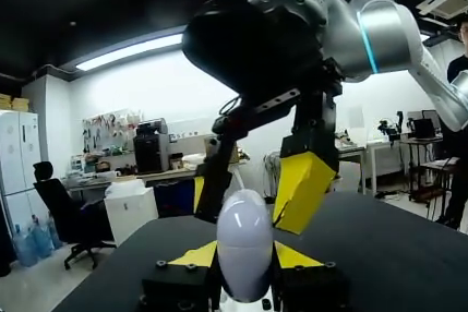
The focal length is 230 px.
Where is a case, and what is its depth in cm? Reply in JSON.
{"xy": [244, 240], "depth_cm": 8.7}
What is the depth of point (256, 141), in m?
3.10
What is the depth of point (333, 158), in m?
0.11
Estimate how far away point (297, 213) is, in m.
0.11
